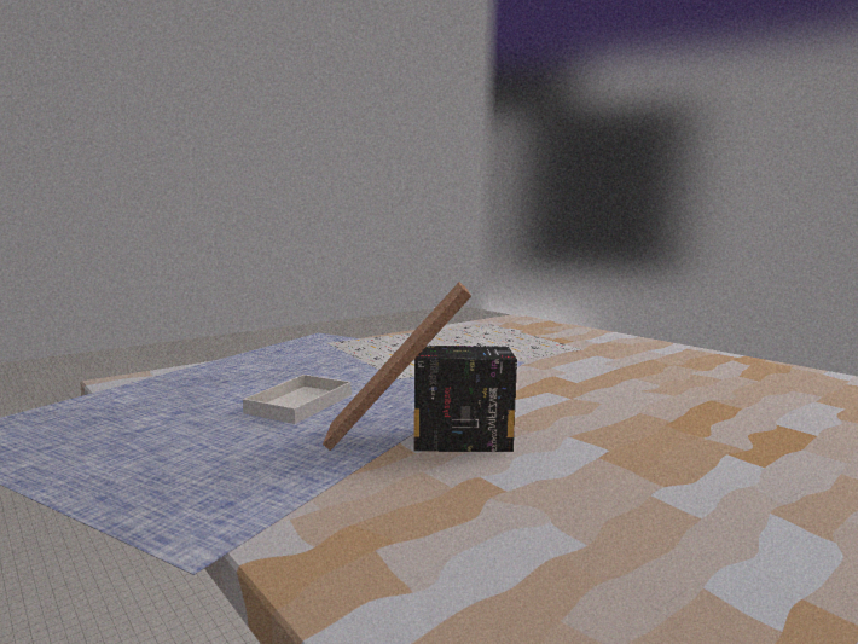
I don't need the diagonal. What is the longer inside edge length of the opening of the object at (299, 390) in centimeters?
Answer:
9 cm
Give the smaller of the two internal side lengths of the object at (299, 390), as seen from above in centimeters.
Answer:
6 cm
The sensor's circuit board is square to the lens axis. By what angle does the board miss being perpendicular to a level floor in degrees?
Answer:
11 degrees
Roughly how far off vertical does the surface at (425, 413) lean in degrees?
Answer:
0 degrees
